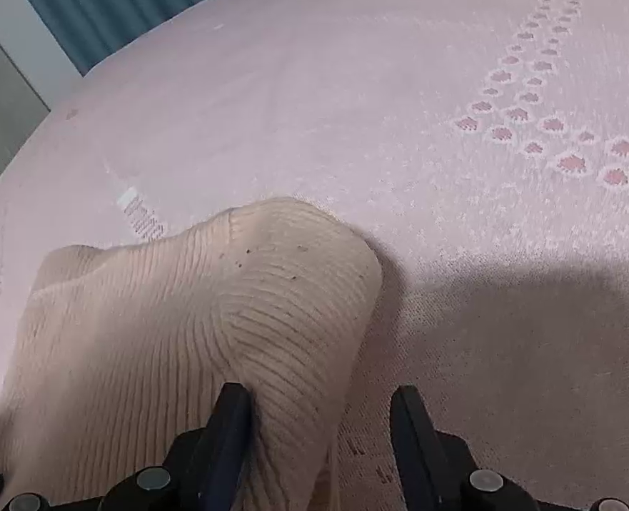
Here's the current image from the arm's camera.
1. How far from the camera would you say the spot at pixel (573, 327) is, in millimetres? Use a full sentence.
The z-distance from the camera to the spot at pixel (573, 327) is 148 mm.
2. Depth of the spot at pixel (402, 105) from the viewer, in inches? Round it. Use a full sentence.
Looking through the camera, the spot at pixel (402, 105) is about 12 in away.
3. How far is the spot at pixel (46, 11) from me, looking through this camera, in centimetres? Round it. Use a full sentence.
From where the picture was taken, the spot at pixel (46, 11) is about 162 cm away.
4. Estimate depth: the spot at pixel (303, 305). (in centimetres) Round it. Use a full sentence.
In this image, the depth of the spot at pixel (303, 305) is roughly 14 cm.
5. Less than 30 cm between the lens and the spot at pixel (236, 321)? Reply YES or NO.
YES
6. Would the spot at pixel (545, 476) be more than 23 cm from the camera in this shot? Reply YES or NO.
NO
